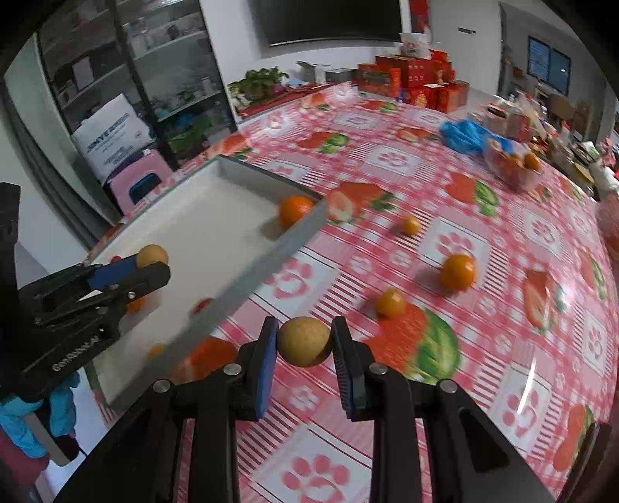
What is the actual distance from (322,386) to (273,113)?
45.2 centimetres

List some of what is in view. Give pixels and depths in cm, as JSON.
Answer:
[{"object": "red strawberry-print tablecloth", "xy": [442, 351], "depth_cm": 15.7}, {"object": "blue bag", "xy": [462, 135], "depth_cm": 30.8}]

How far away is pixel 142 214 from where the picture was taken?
27.1 cm

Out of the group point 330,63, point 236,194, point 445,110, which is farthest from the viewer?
point 445,110

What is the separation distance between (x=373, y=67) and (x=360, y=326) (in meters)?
2.111

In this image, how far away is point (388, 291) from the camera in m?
0.176

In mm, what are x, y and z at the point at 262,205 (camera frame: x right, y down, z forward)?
(-51, -72, 281)

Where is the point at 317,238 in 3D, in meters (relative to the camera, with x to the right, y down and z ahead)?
(0.015, -0.027, 0.242)

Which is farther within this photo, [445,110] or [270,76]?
[445,110]

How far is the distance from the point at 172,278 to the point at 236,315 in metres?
0.096

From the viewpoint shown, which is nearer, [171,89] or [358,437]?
[358,437]

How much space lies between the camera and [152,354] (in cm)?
16.5

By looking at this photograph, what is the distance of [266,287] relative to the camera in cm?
21.6

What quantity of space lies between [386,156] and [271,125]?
22.8cm

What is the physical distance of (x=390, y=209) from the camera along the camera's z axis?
0.253 m

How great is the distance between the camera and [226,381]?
0.069 meters

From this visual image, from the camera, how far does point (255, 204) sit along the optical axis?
28.4 centimetres

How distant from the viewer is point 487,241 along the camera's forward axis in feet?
0.682
